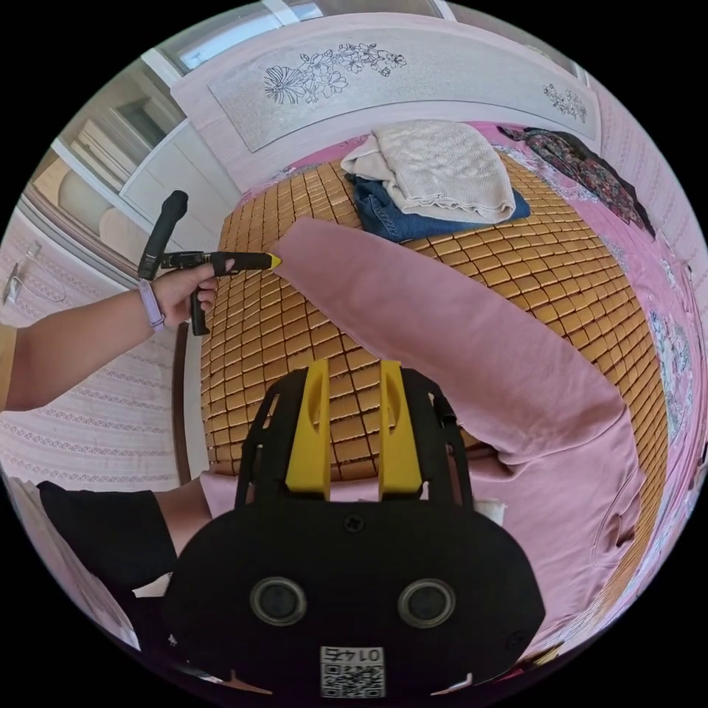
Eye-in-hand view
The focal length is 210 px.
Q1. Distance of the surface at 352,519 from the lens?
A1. Around 4.6 centimeters.

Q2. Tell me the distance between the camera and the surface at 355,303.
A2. About 25.3 centimeters from the camera.

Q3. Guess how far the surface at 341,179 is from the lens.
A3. Its depth is about 36.6 centimeters.

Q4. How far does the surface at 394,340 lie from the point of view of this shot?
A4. Around 22.7 centimeters.

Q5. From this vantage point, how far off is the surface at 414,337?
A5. Roughly 22.0 centimeters.

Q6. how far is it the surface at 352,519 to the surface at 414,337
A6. Roughly 19.9 centimeters.

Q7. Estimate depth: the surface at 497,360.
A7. Close to 19.1 centimeters.

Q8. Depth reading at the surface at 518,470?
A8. 15.3 centimeters or so.

